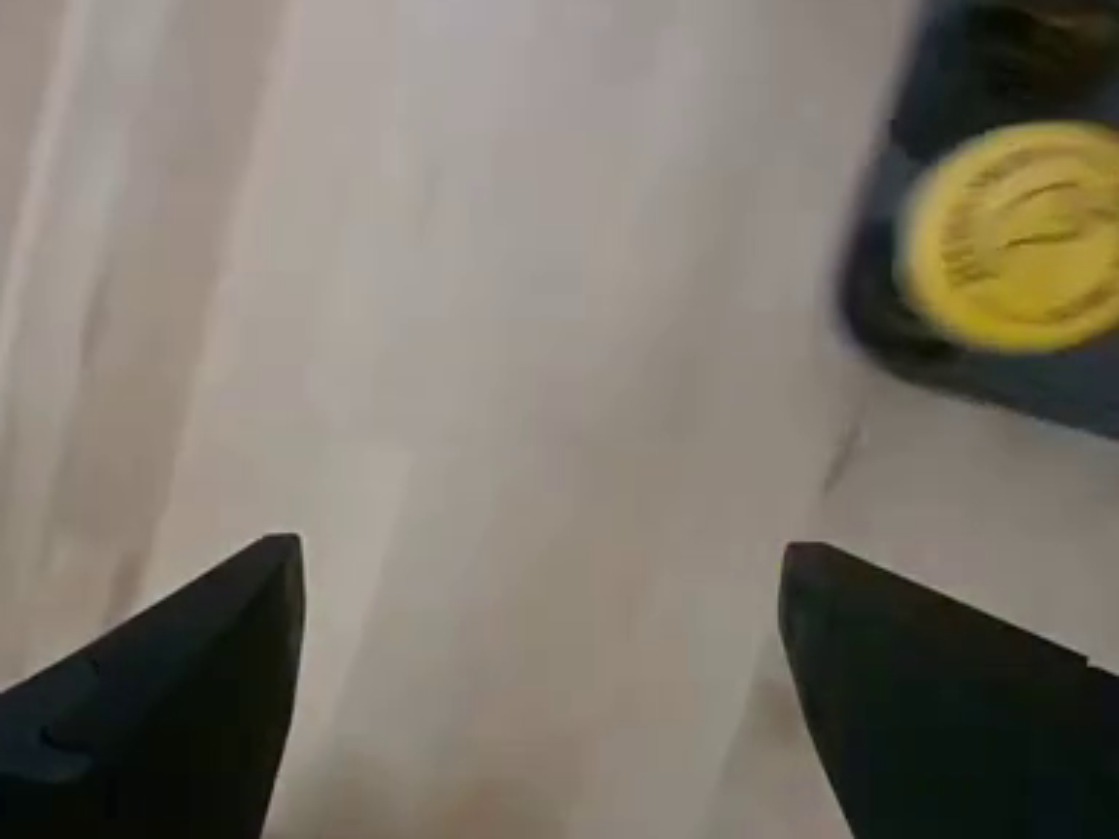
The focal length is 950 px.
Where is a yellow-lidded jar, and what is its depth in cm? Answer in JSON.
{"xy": [1038, 237], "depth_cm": 20.1}
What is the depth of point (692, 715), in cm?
34.1
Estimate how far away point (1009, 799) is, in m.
0.068
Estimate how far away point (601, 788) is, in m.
0.351
